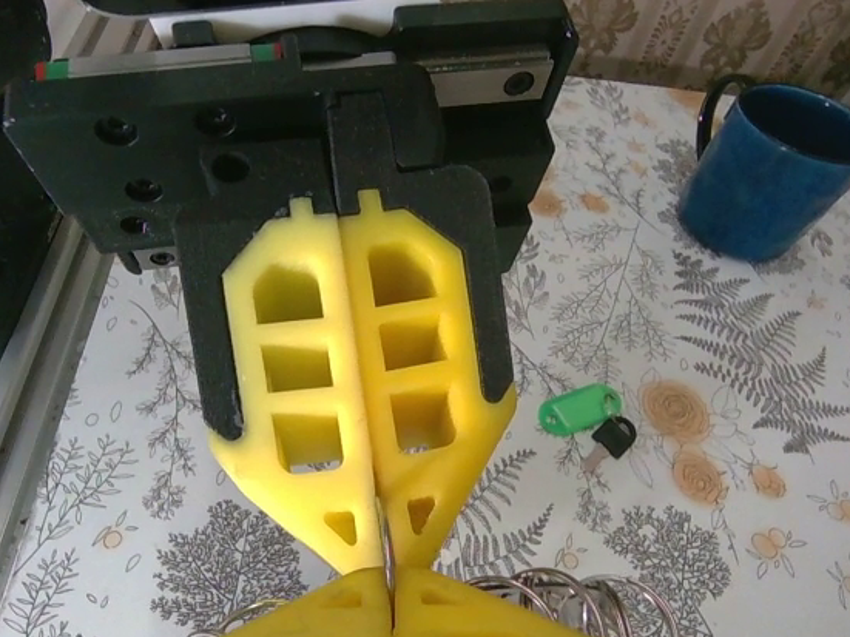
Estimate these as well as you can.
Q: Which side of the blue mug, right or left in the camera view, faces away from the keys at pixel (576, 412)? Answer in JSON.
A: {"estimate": "right"}
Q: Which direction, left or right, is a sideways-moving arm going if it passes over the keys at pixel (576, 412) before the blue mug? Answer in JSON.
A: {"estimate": "right"}
